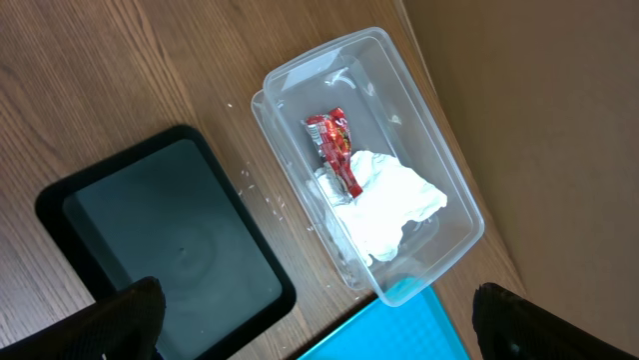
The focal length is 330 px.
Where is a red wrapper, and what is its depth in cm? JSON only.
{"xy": [326, 126], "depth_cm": 46.5}
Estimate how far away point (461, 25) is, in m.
0.49
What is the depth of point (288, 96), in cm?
47.1
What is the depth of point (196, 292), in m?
0.41
